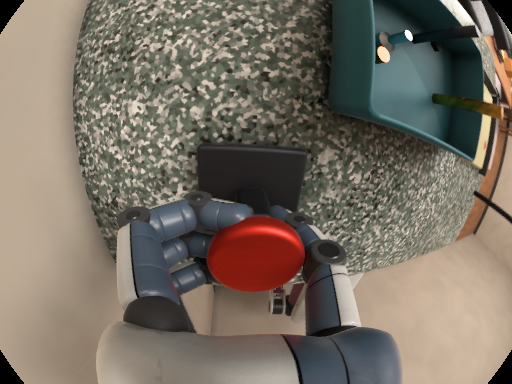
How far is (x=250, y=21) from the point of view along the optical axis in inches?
3.96

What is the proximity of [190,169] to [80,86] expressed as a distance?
0.162 metres

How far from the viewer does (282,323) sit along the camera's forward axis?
1.089 meters

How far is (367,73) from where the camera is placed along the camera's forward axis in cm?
7.6

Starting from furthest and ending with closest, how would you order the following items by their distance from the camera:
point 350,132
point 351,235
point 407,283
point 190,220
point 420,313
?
point 407,283, point 420,313, point 351,235, point 350,132, point 190,220

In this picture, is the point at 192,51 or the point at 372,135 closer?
the point at 192,51

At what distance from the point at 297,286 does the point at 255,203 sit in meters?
0.752

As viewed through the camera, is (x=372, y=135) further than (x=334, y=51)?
Yes

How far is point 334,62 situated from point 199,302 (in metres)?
0.991

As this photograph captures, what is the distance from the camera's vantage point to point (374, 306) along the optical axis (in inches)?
44.96

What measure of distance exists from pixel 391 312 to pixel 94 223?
1968 millimetres

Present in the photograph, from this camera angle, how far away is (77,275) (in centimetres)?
11.9

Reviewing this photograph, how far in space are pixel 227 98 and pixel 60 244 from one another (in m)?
0.223

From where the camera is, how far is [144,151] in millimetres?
142

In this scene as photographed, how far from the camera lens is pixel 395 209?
19.5 cm

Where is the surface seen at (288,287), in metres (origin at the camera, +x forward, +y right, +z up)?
(1.408, 0.282, -0.829)

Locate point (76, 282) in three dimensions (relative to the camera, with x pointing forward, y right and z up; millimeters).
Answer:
(114, -205, -104)

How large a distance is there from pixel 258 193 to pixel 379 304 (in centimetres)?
182.1

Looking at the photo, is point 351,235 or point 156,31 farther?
point 351,235

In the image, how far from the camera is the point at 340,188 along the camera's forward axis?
173 millimetres

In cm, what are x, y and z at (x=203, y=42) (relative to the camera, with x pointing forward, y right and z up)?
(10.6, -4.2, 12.0)

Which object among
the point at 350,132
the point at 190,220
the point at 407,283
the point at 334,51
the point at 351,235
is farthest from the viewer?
the point at 407,283

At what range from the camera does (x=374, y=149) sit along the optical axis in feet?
0.514
